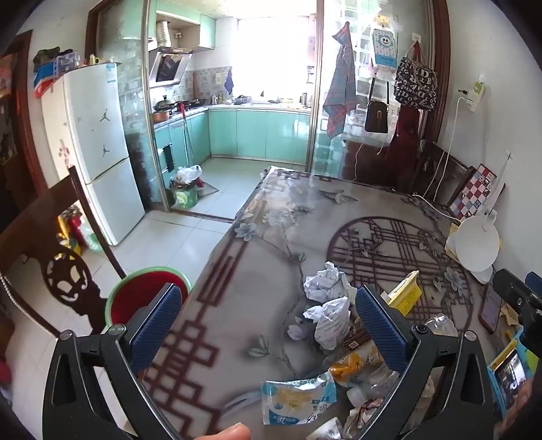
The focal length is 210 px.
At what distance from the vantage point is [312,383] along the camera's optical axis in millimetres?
197

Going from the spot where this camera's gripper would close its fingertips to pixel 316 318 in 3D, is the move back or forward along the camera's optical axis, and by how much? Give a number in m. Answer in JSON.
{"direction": "forward", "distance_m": 0.155}

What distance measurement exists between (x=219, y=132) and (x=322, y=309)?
284.3 centimetres

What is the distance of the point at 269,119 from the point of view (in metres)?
2.42

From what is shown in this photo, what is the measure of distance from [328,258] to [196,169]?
159.8 cm

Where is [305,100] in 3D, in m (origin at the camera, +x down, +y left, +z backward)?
(-1.722, -0.540, -2.540)

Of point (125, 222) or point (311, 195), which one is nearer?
point (311, 195)

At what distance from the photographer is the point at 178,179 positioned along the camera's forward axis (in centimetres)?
172.4

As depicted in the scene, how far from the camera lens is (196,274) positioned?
1.27 meters

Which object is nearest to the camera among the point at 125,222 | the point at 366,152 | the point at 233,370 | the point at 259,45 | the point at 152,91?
the point at 233,370

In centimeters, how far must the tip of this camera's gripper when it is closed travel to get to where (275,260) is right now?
30.3

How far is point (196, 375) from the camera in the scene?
0.23 m

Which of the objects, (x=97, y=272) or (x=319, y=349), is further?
(x=97, y=272)

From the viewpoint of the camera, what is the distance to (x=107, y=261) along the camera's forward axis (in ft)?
4.19

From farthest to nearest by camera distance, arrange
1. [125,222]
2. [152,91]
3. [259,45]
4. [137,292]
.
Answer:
[259,45]
[152,91]
[125,222]
[137,292]

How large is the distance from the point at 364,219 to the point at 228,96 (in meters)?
3.03

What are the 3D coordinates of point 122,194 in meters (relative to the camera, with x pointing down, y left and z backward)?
(-0.234, 1.196, -1.406)

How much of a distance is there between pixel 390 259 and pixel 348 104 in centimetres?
87.5

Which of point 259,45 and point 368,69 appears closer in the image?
point 368,69

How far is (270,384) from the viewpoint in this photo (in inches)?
8.13

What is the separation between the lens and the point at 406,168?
1.02m

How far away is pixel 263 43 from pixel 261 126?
1.36m

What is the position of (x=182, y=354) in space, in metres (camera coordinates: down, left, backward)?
(0.206, 0.133, -0.259)

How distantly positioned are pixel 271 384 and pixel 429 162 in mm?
1232

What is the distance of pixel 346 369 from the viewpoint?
21.0cm

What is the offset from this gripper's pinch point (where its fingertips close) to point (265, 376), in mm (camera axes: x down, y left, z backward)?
(189, 3, -112)

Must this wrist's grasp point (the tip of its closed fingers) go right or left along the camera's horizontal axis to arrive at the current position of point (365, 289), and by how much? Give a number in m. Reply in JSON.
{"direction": "right", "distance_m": 0.053}
